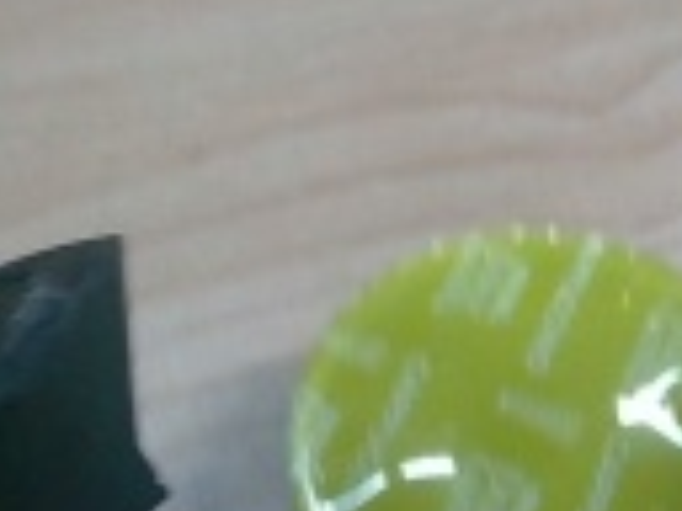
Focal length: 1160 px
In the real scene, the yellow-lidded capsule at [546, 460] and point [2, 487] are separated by six centimetres, point to point.
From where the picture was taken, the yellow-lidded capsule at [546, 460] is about twelve centimetres away.
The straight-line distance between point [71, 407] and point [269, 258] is nine centimetres.
